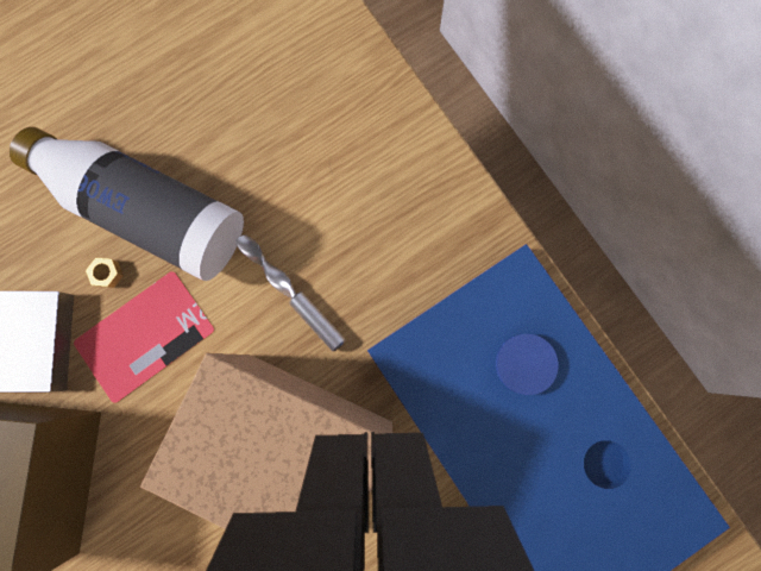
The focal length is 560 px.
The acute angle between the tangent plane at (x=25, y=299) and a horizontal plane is 0°.
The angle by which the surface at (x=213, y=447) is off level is 0°.
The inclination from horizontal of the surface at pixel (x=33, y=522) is 90°.
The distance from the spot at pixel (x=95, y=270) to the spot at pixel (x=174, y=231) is 3.4 in.
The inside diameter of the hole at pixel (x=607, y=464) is 1.2 in.
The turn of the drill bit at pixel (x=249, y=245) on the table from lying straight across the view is 47°.
